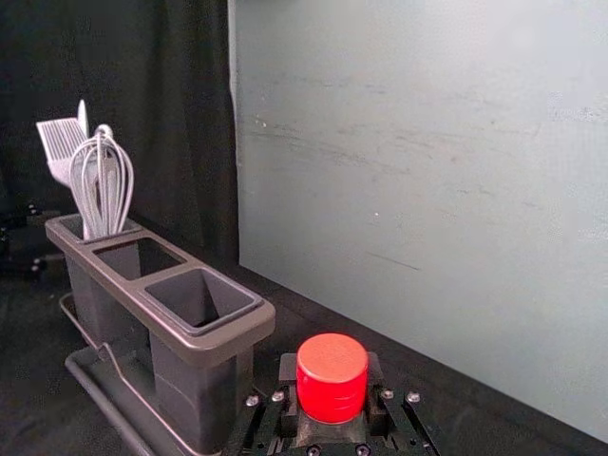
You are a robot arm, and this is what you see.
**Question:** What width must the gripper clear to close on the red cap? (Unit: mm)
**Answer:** 24 millimeters

